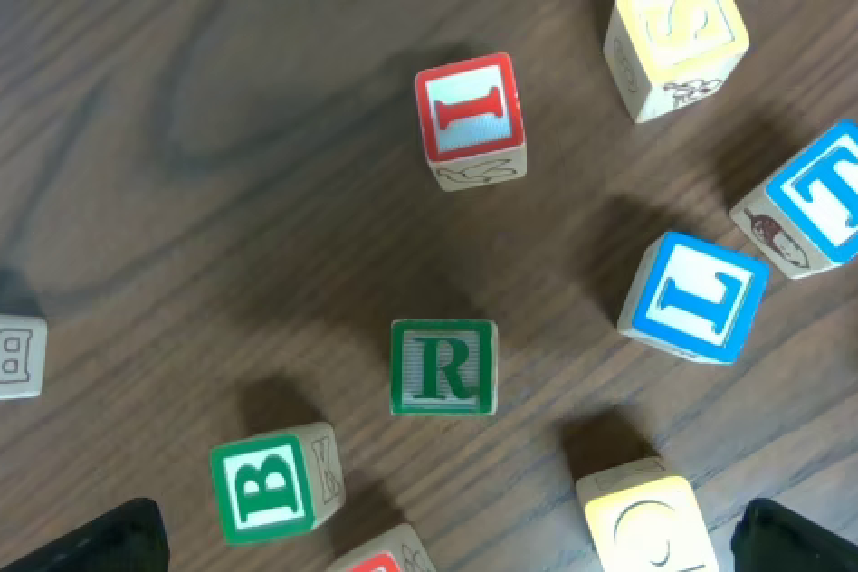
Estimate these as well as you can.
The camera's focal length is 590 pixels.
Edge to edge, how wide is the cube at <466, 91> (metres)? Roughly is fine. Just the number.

0.03

